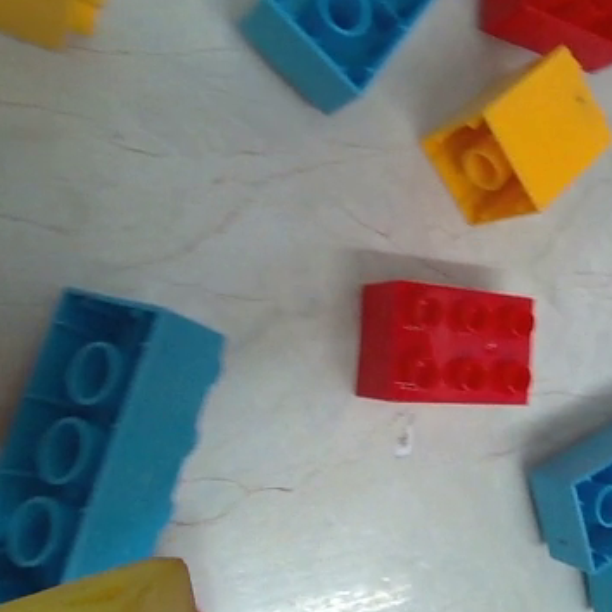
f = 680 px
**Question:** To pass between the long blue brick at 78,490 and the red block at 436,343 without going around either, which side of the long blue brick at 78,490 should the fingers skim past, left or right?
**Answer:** right

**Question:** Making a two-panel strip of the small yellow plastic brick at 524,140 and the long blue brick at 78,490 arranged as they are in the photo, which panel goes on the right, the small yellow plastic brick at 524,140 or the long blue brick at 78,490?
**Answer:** the small yellow plastic brick

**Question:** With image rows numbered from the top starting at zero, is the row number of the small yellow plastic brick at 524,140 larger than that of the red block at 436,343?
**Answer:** no

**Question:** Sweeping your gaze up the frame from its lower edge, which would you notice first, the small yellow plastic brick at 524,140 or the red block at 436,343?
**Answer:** the red block

